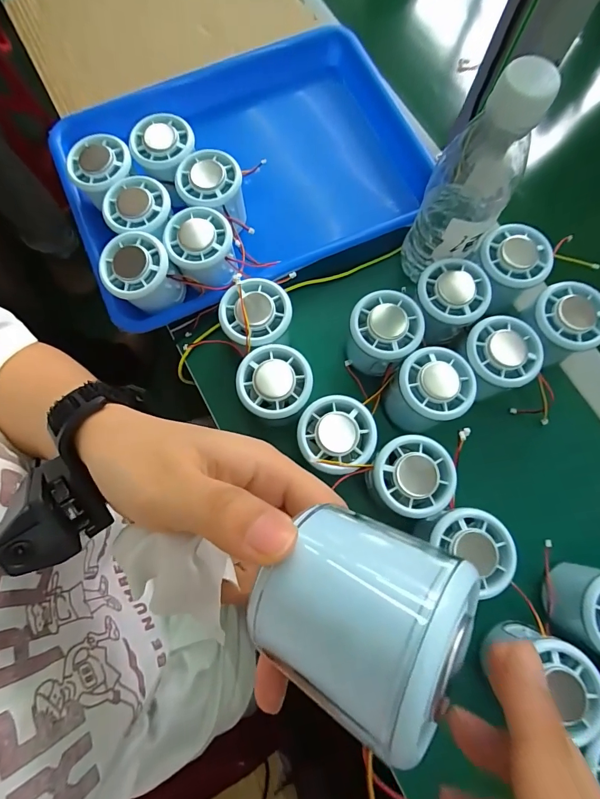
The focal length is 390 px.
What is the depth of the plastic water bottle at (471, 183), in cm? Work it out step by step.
Edge pixels: (535, 55), (416, 283)
True size ≈ 19.6 cm
Size in the image = √((535 - 416)² + (283 - 55)²) = 257 px
Depth = focal length × true size / size in the image = 390 × 19.6 / 257 = 29.7 cm
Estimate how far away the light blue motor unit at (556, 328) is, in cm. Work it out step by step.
Edge pixels: (560, 282), (560, 362)
True size ≈ 6.7 cm
Size in the image = 362 - 282 = 80 px
Depth = focal length × true size / size in the image = 390 × 6.7 / 80 = 32.7 cm
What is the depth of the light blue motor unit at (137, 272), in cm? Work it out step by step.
Edge pixels: (99, 276), (181, 276)
True size ≈ 7.1 cm
Size in the image = 181 - 99 = 82 px
Depth = focal length × true size / size in the image = 390 × 7.1 / 82 = 33.8 cm
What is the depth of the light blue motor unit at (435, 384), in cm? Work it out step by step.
Edge pixels: (383, 396), (476, 396)
True size ≈ 7.4 cm
Size in the image = 476 - 383 = 93 px
Depth = focal length × true size / size in the image = 390 × 7.4 / 93 = 31.0 cm
